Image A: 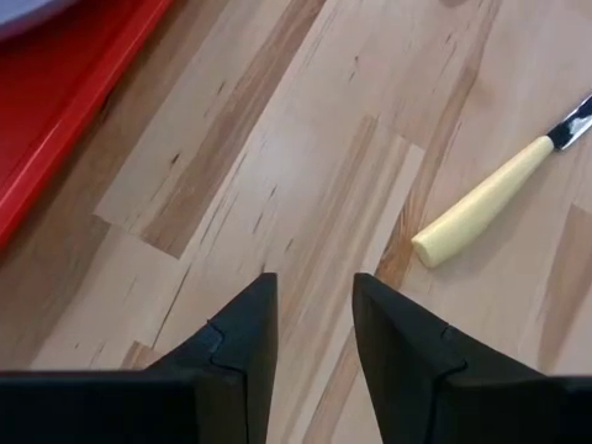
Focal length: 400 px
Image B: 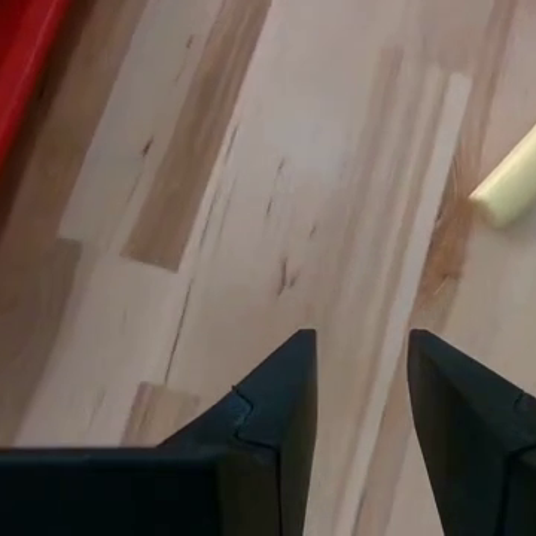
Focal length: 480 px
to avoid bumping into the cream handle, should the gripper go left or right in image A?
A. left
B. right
A

